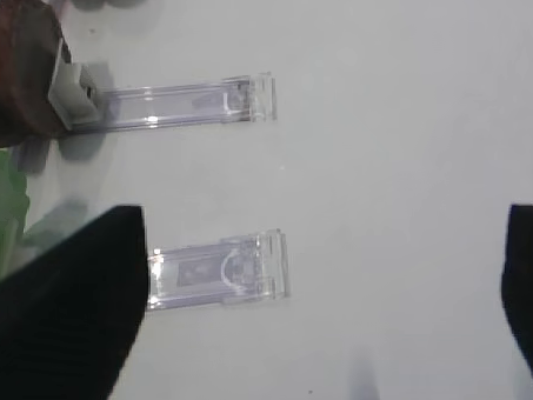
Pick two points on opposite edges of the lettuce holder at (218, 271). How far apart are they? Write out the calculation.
Actual size ≈ 3.2 cm
Edges: (213, 244), (220, 302)
Size in pixels = √((220 - 213)² + (302 - 244)²) = 58 px
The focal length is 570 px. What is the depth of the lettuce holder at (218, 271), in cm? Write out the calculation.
Depth = focal length · actual size / size in pixels = 570 · 3.2 / 58 = 31.4 cm
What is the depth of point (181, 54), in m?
0.407
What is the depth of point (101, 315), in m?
0.099
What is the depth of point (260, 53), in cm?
41.1
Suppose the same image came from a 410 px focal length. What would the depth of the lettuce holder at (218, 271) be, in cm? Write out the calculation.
Depth = focal length · actual size / size in pixels = 410 · 3.2 / 58 = 22.6 cm
